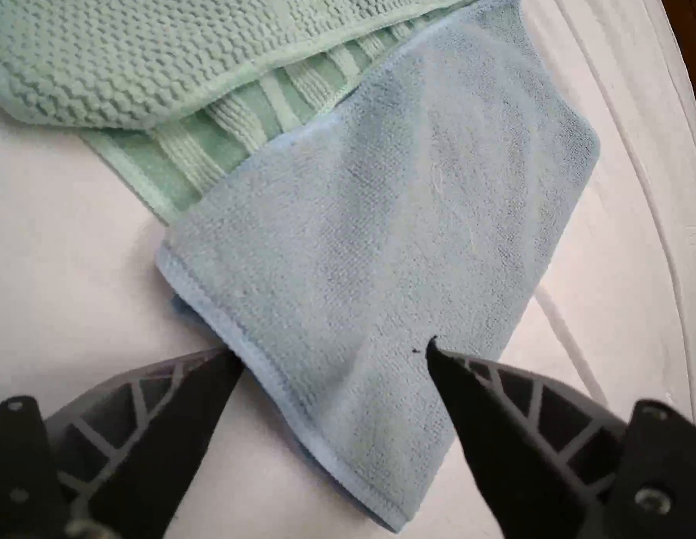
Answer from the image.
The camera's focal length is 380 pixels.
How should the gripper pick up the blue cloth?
Pinch an edge and lift gently.
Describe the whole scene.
A light blue cloth and a textured mint green cloth lie on a white, slightly wrinkled fabric surface. The green fabric is at the top left, next to the blue cloth. Two dark gripper fingers reach in from the bottom of the view.
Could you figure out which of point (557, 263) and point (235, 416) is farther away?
point (557, 263)
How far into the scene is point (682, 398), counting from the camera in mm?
472 millimeters
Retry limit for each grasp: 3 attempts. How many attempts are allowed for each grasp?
3 attempts
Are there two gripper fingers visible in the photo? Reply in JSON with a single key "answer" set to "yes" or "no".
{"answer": "yes"}
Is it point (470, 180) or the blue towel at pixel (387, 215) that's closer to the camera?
the blue towel at pixel (387, 215)
